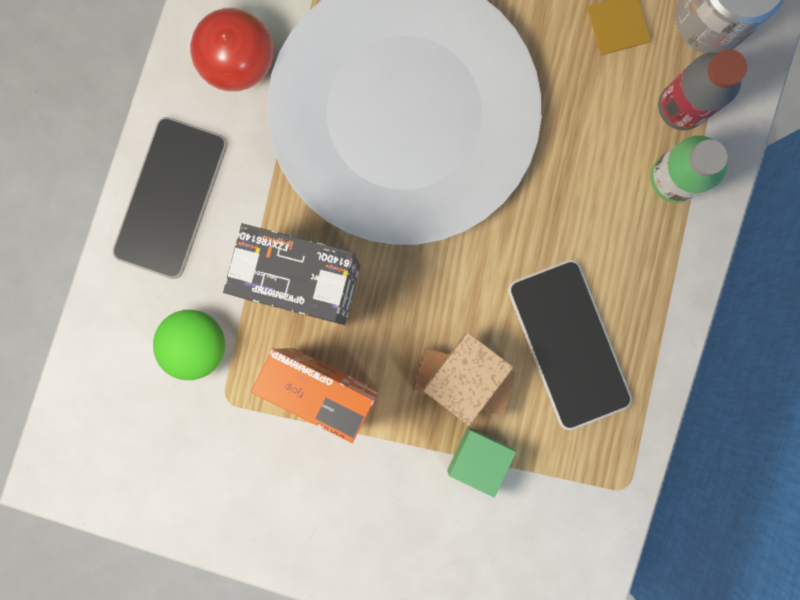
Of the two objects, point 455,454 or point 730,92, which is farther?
point 455,454

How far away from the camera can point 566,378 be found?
1.024 m

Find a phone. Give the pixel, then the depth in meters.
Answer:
(169,198), 1.031 meters

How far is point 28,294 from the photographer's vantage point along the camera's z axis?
176.4cm

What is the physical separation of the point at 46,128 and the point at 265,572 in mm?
1035

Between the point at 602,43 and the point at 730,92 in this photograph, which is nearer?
the point at 730,92

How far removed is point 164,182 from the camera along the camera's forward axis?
1032 millimetres

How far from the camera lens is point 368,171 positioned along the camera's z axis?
3.400 feet

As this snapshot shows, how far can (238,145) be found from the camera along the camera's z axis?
104.2 centimetres

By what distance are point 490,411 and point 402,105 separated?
1.008 ft

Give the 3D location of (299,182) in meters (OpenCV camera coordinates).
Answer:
(-0.096, -0.112, 1.018)

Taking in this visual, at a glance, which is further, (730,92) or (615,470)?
(615,470)

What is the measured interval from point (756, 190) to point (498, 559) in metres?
0.976

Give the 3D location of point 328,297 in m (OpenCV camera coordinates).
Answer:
(-0.059, -0.002, 0.878)

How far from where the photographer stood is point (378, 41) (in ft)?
3.417

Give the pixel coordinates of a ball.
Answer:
(188, 345)

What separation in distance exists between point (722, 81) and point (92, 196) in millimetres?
1172

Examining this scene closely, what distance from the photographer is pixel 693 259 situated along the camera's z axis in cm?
103.7

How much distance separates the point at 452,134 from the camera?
1.038 m
